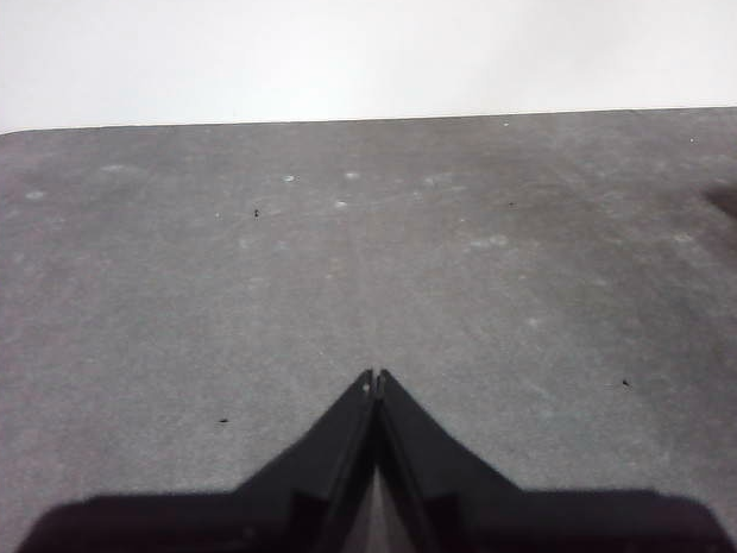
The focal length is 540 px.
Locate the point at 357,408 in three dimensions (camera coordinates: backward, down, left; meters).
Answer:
(-0.108, 0.026, 0.002)

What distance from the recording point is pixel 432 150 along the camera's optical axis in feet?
2.044

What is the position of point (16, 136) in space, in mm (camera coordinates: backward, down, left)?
(-650, -167, 419)

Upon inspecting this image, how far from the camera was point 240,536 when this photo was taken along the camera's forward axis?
0.172 feet

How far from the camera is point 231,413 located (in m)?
0.279

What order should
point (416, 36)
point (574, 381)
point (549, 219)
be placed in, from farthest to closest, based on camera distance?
point (416, 36)
point (549, 219)
point (574, 381)

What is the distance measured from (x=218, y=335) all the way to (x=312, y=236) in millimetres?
140

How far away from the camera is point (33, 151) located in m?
0.605

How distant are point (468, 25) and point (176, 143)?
1.261 feet

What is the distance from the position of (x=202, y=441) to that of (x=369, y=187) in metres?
0.327

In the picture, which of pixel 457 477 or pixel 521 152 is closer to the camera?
pixel 457 477

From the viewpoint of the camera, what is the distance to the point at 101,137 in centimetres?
64.6

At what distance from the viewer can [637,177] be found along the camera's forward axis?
551 millimetres

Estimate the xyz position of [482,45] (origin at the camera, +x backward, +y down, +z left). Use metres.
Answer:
(-0.691, -0.294, -0.145)

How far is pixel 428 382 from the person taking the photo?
299 millimetres

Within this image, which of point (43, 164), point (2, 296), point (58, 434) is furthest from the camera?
point (43, 164)

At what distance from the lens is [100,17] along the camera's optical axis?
616 millimetres

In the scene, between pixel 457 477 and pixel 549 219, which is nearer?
pixel 457 477

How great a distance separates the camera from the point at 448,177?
21.77 inches

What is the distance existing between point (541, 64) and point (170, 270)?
561 mm

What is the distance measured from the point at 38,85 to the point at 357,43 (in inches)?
15.00

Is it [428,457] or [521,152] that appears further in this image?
[521,152]

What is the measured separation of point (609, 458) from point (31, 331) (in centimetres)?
33.4
